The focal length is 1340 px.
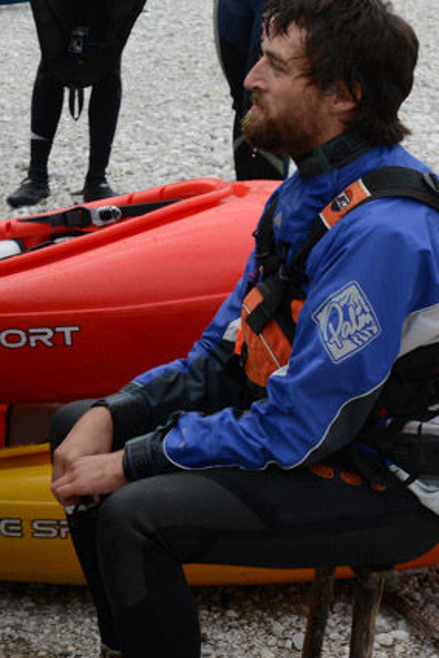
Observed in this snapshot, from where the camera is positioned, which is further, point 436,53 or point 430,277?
point 436,53

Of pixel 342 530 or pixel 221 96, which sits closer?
pixel 342 530

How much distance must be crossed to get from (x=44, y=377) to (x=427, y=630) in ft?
3.29

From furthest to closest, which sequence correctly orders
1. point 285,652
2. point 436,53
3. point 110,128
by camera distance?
point 436,53, point 110,128, point 285,652

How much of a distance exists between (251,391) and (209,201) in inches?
40.8

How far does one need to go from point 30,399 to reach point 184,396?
790 mm

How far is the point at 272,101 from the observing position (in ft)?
6.94

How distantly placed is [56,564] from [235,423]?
108 centimetres

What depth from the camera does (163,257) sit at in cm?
300

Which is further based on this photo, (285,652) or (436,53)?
(436,53)

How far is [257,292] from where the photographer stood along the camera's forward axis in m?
2.22

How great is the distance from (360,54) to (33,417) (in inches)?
59.5

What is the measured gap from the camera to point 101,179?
5.38 meters

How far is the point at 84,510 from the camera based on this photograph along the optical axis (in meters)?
2.23

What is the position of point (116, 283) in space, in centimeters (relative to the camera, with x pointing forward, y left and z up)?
(297, 23, 10)

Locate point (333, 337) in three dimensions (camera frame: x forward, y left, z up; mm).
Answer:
(1935, -165, -12)

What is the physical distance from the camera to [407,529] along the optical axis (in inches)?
81.9

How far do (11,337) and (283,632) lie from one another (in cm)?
88

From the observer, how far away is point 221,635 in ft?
9.59

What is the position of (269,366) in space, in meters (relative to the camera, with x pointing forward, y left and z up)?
(2.21, -0.08, -0.06)

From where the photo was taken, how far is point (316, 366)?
6.39 feet

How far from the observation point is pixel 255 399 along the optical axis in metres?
2.29

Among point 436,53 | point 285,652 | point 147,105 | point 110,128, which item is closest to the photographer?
point 285,652
